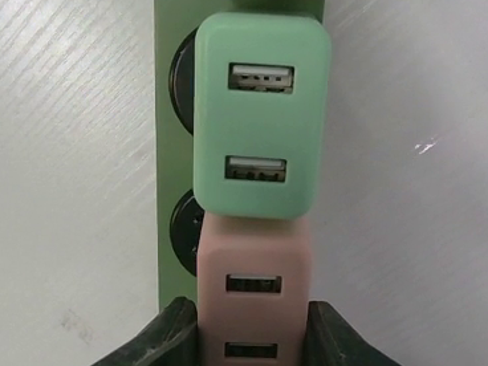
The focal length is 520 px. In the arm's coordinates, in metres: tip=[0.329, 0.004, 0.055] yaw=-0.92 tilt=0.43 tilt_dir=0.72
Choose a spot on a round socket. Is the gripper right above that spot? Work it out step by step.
Round socket: pixel (186, 222)
Spot straight below the gripper: (257, 237)
Error right in the image ≈ -0.020 m
Error up in the image ≈ 0.018 m
Image right, in the arm's axes = (cos(yaw), sin(yaw)) = (cos(-0.92), sin(-0.92)) = (0.606, -0.796)
Image up, in the arm's axes = (-sin(yaw), cos(yaw)) = (0.796, 0.606)
Move = error right × image right + error up × image up = -0.020 × (0.606, -0.796) + 0.018 × (0.796, 0.606) = (0.002, 0.027) m
Target = tip + move = (0.329, 0.004) + (0.002, 0.027) = (0.331, 0.031) m
Length of the move = √(0.002² + 0.027²) = 0.027 m
Lined up (within 0.02 m)? 0.027 ≥ 0.02, so no
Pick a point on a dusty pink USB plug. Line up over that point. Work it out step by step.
Dusty pink USB plug: pixel (253, 261)
Spot straight below the gripper: (257, 237)
Error right in the image ≈ 0.002 m
Error up in the image ≈ 0.030 m (measured parallel to the ground, though from here the point appears below the landing spot)
Image right, in the arm's axes = (cos(yaw), sin(yaw)) = (cos(-0.92), sin(-0.92)) = (0.606, -0.796)
Image up, in the arm's axes = (-sin(yaw), cos(yaw)) = (0.796, 0.606)
Move = error right × image right + error up × image up = 0.002 × (0.606, -0.796) + 0.030 × (0.796, 0.606) = (0.025, 0.017) m
Target = tip + move = (0.329, 0.004) + (0.025, 0.017) = (0.354, 0.021) m
Length of the move = √(0.025² + 0.017²) = 0.030 m
Lined up before the move (within 0.02 m)? 0.030 ≥ 0.02, so no
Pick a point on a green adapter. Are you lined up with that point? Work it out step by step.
Green adapter: pixel (261, 62)
Spot straight below the gripper: (257, 237)
Error right in the image ≈ 0.004 m
Error up in the image ≈ 0.070 m
Image right, in the arm's axes = (cos(yaw), sin(yaw)) = (cos(-0.92), sin(-0.92)) = (0.606, -0.796)
Image up, in the arm's axes = (-sin(yaw), cos(yaw)) = (0.796, 0.606)
Move = error right × image right + error up × image up = 0.004 × (0.606, -0.796) + 0.070 × (0.796, 0.606) = (0.058, 0.039) m
Target = tip + move = (0.329, 0.004) + (0.058, 0.039) = (0.387, 0.043) m
Length of the move = √(0.058² + 0.039²) = 0.070 m
Lined up (within 0.02 m)? 0.070 ≥ 0.02, so no
